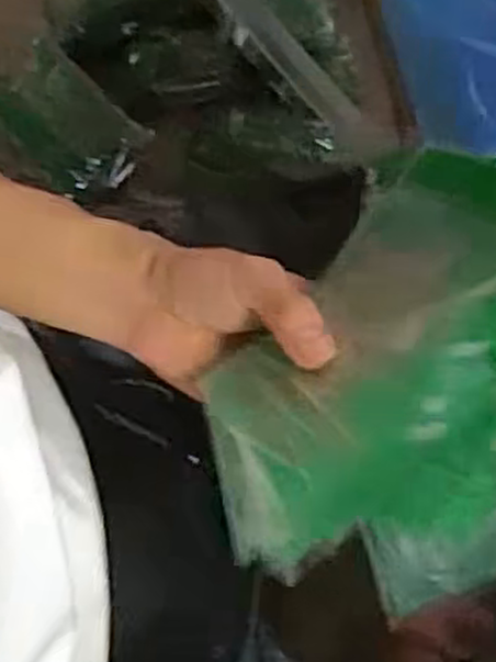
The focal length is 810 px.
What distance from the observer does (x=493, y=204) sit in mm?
348

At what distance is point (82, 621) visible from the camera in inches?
17.00

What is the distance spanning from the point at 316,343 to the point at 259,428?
4.3 centimetres

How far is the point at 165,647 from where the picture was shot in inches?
20.71

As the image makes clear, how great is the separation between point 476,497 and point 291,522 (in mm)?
76

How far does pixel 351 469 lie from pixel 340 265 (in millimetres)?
112

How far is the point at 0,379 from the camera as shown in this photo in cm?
39.4

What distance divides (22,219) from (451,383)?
24.0 centimetres

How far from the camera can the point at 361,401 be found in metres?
0.331

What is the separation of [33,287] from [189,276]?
0.081 m

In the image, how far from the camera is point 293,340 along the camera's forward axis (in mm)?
361

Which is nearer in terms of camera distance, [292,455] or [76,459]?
[292,455]

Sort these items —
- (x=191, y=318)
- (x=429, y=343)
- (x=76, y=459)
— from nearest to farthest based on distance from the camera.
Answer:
(x=429, y=343), (x=191, y=318), (x=76, y=459)

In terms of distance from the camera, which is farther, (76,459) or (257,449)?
(76,459)

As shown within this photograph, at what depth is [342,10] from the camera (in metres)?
0.490

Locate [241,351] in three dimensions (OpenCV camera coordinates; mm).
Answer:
(-1, 8, 393)

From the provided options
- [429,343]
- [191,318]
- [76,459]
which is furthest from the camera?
[76,459]

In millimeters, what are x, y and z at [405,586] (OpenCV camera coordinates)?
(67, 104, 345)

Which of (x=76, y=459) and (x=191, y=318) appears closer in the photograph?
(x=191, y=318)

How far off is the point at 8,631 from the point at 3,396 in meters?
0.101

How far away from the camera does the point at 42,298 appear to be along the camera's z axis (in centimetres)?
42.8

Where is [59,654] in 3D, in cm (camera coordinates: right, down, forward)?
(-8.3, 14.7, 41.9)

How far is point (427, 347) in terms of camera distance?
1.056ft
